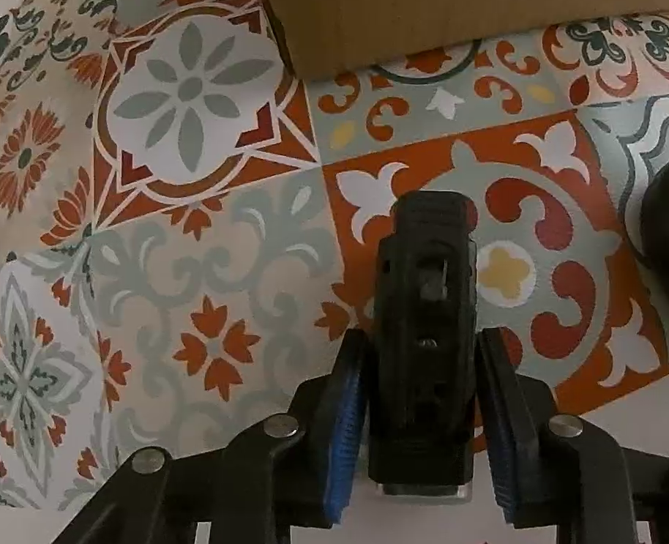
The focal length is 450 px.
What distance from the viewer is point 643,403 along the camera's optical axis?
0.374ft

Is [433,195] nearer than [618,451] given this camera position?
No

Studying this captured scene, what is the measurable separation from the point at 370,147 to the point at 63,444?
0.158 meters

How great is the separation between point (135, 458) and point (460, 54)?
0.162 meters

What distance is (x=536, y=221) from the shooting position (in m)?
0.132

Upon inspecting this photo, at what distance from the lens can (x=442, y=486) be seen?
0.331 feet

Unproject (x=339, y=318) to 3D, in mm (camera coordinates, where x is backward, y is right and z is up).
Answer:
(-135, 1, -14)

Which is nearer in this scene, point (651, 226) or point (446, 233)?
point (446, 233)

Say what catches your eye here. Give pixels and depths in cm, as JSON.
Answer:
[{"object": "patterned tablecloth", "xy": [186, 201], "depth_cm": 15.2}, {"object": "black clip-like mount", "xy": [425, 311], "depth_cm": 8.6}]

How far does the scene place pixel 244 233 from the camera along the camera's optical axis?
0.477 ft

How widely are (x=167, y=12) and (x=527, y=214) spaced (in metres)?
0.183

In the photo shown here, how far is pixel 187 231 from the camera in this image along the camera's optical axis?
0.488ft

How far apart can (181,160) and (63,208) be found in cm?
5.8

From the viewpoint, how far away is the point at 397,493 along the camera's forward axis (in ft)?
0.340

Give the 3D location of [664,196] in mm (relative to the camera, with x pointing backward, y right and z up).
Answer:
(-108, 98, 21)

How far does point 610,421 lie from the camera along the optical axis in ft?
0.376

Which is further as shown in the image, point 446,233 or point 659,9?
point 659,9

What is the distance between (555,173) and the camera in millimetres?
135
